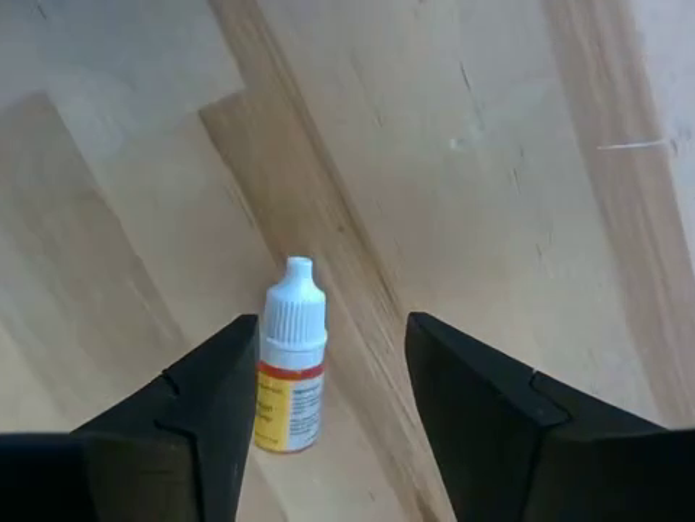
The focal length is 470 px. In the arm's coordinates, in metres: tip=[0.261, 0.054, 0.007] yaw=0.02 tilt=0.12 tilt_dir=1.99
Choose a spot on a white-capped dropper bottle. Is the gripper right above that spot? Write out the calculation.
White-capped dropper bottle: at (290, 361)
Going straight down, the gripper lands at: (340, 310)
Offset right in the picture ~ -0.013 m
Offset up in the picture ~ -0.006 m
Picture right, in the arm's axes = (cos(yaw), sin(yaw)) = (cos(0.02), sin(0.02)) = (1.000, 0.020)
Picture up, in the arm's axes = (-sin(yaw), cos(yaw)) = (-0.020, 1.000)
Move = offset right * picture right + offset up * picture up = -0.013 * (1.000, 0.020) + (-0.006) * (-0.020, 1.000) = (-0.013, -0.006) m
New position = tip + move = (0.261, 0.054) + (-0.013, -0.006) = (0.248, 0.048) m
Length of the move = sqrt((-0.013)**2 + (-0.006)**2) = 0.014 m
Lined up (within 0.02 m)? 0.014 < 0.02, so yes
